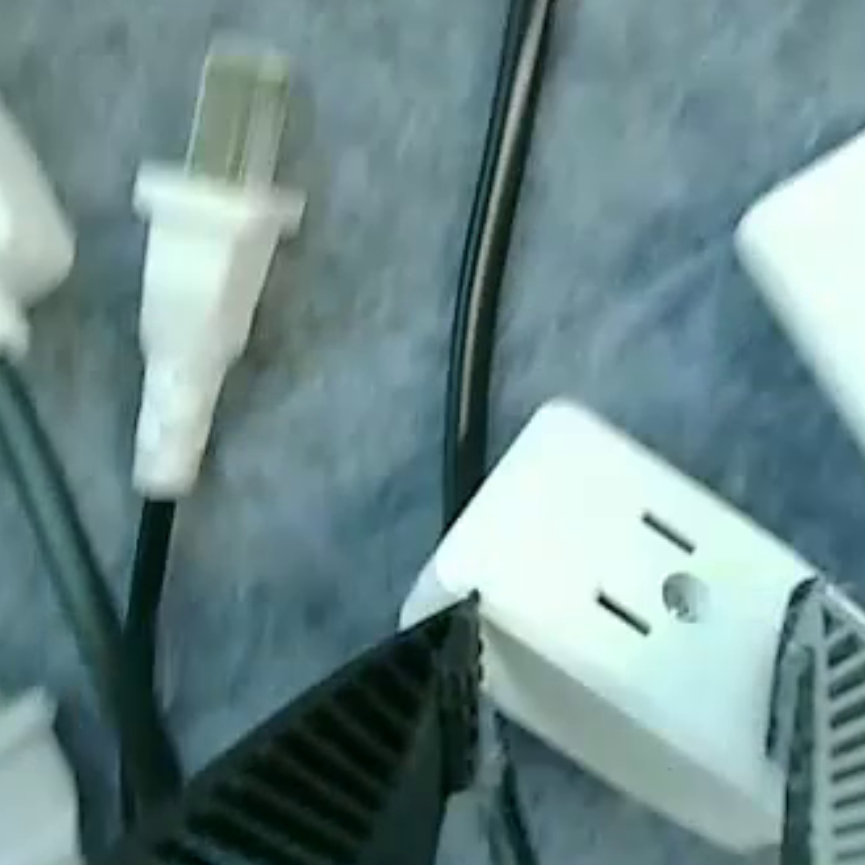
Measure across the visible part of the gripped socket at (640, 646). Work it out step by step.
Physical span ≈ 3.6 cm
Opposite edges: (566, 754), (735, 509)
Apparent span = √((735 − 566)² + (754 − 509)²) = 298 px
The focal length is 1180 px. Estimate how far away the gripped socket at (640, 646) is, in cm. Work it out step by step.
Depth = focal length × physical span ÷ apparent span = 1180 × 3.6 ÷ 298 = 14.3 cm
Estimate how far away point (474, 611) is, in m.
0.131
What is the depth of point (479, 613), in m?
0.132
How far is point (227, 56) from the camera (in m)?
0.143
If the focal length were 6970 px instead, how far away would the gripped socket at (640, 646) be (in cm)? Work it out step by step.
Depth = focal length × physical span ÷ apparent span = 6970 × 3.6 ÷ 298 = 84.2 cm
